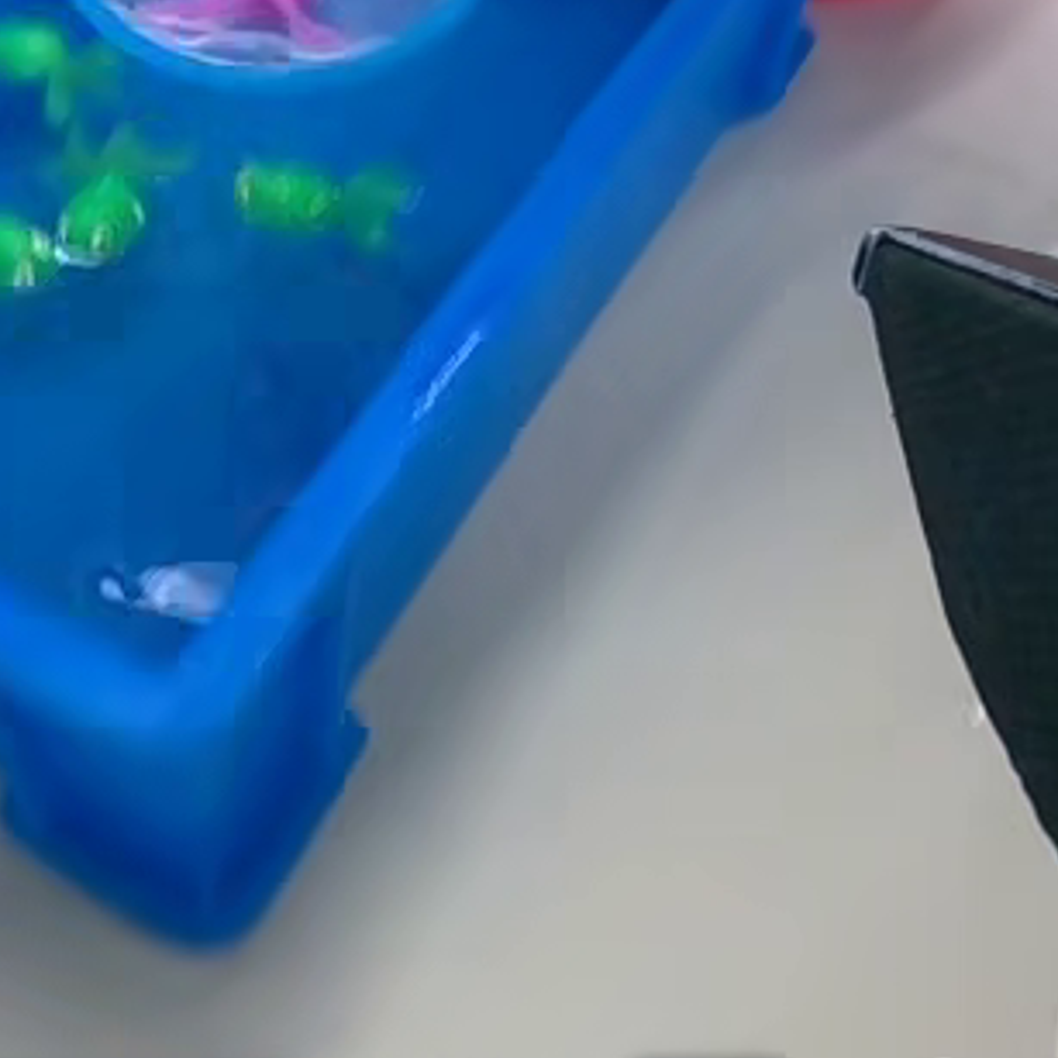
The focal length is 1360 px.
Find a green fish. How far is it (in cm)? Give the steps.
Pixel: (280, 194)
Edge pixels: (234, 199), (402, 212)
Apparent size = √((402 - 234)² + (212 - 199)²) = 169 px
True size ≈ 3.5 cm
Distance from the camera = focal length · true size / apparent size = 1360 · 3.5 / 169 = 28.2 cm
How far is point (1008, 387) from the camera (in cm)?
8.0
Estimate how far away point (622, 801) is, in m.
0.210
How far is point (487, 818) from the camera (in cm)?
20.8
